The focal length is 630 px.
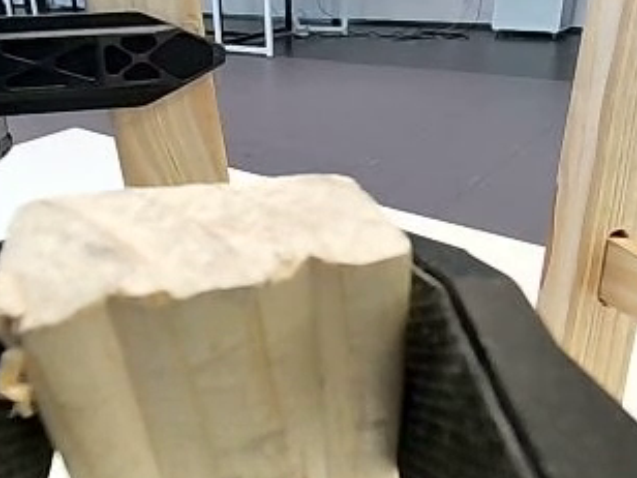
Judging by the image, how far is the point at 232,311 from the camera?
6.6 centimetres

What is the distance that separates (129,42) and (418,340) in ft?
0.481

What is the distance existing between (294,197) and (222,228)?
0.012 m

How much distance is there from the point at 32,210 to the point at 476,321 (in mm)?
54

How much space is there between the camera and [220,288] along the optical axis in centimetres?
6.5

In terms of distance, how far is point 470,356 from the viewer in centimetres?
6.7

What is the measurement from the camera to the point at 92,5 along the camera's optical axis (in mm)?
197

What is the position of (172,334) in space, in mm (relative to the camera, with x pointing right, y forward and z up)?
(-15, 66, -10)

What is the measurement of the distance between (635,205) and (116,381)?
0.196 m

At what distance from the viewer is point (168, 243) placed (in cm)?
7.0

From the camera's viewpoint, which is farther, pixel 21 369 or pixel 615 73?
pixel 615 73

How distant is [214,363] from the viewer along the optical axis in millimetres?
69

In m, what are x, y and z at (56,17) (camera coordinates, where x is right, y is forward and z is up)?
(-0.082, 0.185, 0.070)

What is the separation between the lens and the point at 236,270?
2.63 inches

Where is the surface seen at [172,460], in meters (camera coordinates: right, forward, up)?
(-0.018, 0.075, -0.026)

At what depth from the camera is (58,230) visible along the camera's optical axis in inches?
2.80

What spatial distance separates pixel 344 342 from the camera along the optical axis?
0.244 ft

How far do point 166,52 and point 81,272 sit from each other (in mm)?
141

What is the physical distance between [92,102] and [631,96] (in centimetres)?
16.2
